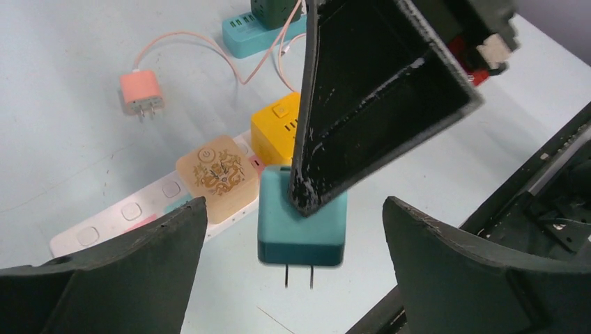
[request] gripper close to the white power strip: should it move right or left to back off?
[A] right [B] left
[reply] [A] right
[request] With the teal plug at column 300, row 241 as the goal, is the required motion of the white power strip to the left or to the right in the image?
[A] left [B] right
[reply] [B] right
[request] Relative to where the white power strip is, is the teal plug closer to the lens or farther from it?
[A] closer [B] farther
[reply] [A] closer
